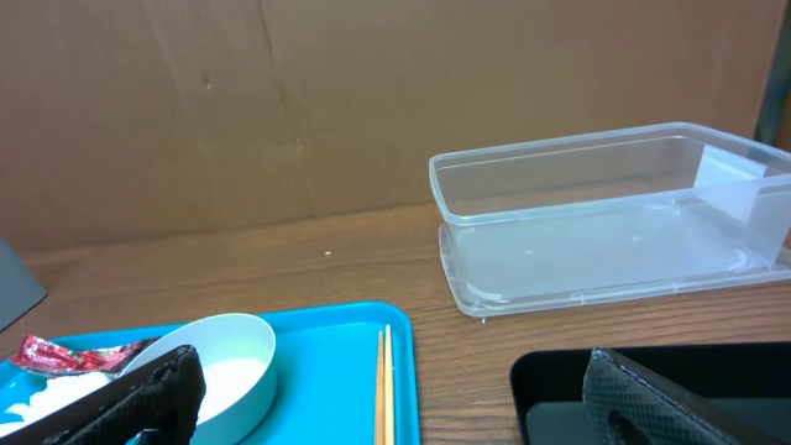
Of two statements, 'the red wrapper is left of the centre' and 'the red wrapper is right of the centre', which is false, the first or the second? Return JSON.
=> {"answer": "the second"}
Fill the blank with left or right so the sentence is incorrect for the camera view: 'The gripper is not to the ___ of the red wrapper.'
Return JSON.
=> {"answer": "right"}
